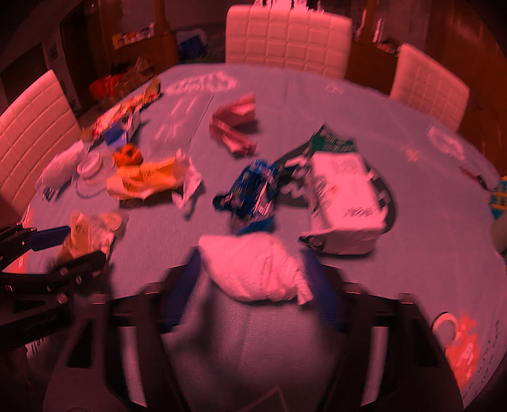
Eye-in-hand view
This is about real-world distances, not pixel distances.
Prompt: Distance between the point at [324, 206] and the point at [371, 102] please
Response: Estimated: 383 millimeters.

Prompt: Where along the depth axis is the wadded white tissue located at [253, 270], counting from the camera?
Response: 111 millimeters from the camera.

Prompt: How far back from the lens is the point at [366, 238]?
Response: Around 115 millimeters.

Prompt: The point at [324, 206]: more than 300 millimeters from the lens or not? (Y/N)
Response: N

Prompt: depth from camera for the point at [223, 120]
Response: The camera is 212 millimeters from the point at [223, 120].

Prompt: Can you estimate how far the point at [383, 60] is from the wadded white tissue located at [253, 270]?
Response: I'd say 749 millimeters.

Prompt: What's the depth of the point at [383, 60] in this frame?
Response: It's 415 millimeters away.

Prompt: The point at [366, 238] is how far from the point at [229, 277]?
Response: Roughly 94 millimeters in a straight line.

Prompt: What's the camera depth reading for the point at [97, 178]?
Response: I'd estimate 189 millimeters.

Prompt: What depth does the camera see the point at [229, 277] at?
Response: I'd say 116 millimeters.

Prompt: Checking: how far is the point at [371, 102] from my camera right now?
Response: 338 millimeters from the camera.

